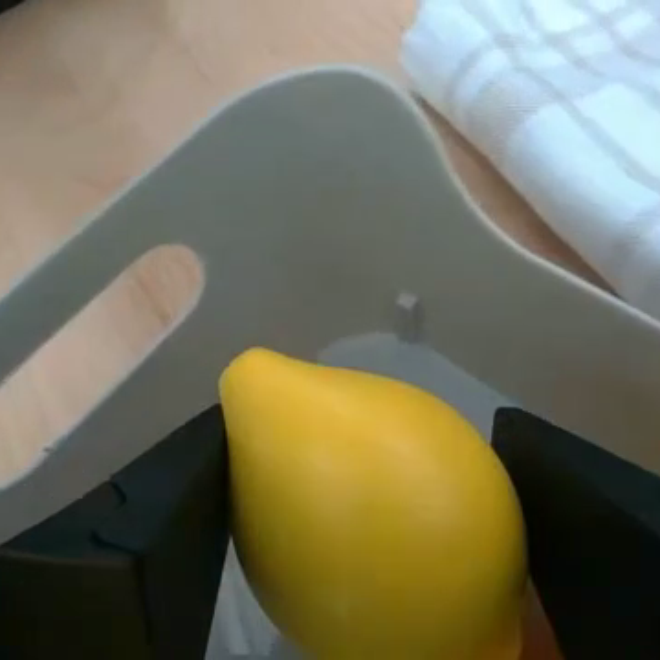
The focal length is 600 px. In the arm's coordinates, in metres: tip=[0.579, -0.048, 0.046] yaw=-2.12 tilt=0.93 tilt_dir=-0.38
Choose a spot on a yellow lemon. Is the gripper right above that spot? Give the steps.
Yellow lemon: pixel (362, 495)
Spot straight below the gripper: (376, 439)
Gap right in the image ~ 0.001 m
Gap up in the image ~ -0.018 m
Image right, in the arm's axes = (cos(yaw), sin(yaw)) = (cos(-2.12), sin(-2.12)) = (-0.522, -0.853)
Image up, in the arm's axes = (-sin(yaw), cos(yaw)) = (0.853, -0.522)
Move = gap right * image right + gap up * image up = 0.001 * (-0.522, -0.853) + (-0.018) * (0.853, -0.522) = (-0.016, 0.009) m
Target = tip + move = (0.579, -0.048) + (-0.016, 0.009) = (0.563, -0.039) m
Length of the move = sqrt((-0.016)**2 + 0.009**2) = 0.018 m
Lined up (within 0.02 m)? 0.018 < 0.02, so yes
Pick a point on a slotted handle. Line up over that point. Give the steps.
Slotted handle: pixel (70, 367)
Spot straight below the gripper: (376, 439)
Gap right in the image ~ -0.091 m
Gap up in the image ~ 0.041 m
Image right, in the arm's axes = (cos(yaw), sin(yaw)) = (cos(-2.12), sin(-2.12)) = (-0.522, -0.853)
Image up, in the arm's axes = (-sin(yaw), cos(yaw)) = (0.853, -0.522)
Move = gap right * image right + gap up * image up = -0.091 * (-0.522, -0.853) + 0.041 * (0.853, -0.522) = (0.082, 0.056) m
Target = tip + move = (0.579, -0.048) + (0.082, 0.056) = (0.661, 0.008) m
Length of the move = sqrt(0.082**2 + 0.056**2) = 0.099 m
Lined up before moving (within 0.02 m)? 0.099 >= 0.02, so no
